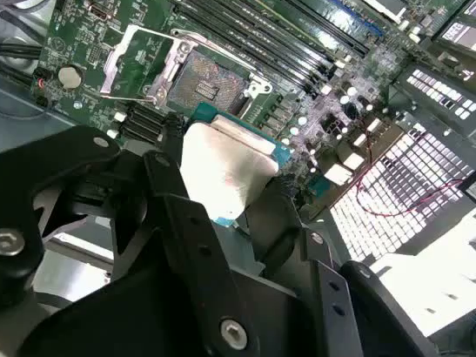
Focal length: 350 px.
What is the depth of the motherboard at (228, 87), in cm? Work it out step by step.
Physical size ≈ 32.6 cm
Opposite edges: (32, 87), (387, 87)
Size in pixels = 387 - 32 = 355 px
Distance = focal length * physical size / size in pixels = 350 * 32.6 / 355 = 32.1 cm
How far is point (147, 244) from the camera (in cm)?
9.1
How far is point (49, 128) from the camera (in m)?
0.312
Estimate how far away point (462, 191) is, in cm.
22.6
